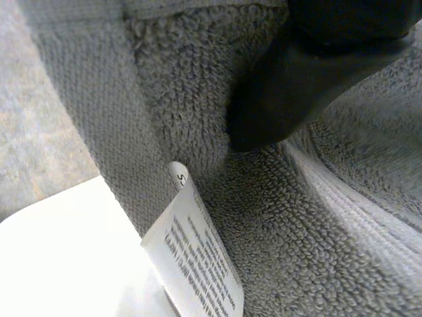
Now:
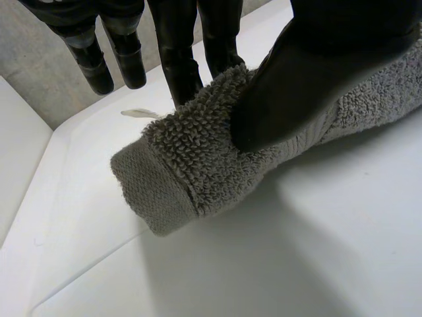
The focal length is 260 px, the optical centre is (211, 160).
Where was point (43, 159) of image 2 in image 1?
out of view
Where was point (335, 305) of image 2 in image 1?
out of view
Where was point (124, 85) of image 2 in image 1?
[96, 177]
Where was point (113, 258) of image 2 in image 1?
out of view
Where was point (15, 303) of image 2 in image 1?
out of view
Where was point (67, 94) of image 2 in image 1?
[28, 182]
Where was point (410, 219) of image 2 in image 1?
out of view
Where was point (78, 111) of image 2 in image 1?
[36, 201]
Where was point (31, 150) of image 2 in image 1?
out of view
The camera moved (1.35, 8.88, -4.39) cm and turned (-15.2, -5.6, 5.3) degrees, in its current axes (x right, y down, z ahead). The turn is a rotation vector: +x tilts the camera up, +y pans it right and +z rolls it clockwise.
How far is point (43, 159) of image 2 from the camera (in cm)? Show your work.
In image 1: out of view, so can't triangulate
Estimated depth ≈ 47.8 cm
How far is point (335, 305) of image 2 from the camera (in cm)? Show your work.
In image 1: out of view, so can't triangulate
Estimated depth ≈ 12.3 cm
